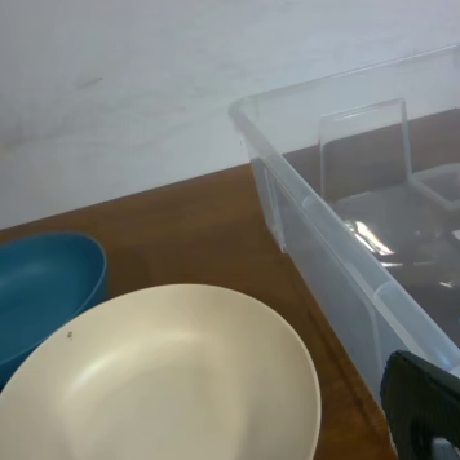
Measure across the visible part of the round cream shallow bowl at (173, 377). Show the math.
Actual size ≈ 19.5 cm
Edges: (16, 372), (314, 372)
Size in pixels = 314 − 16 = 298 px
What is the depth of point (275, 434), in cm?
24.7
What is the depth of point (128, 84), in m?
0.550
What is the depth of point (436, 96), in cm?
43.6
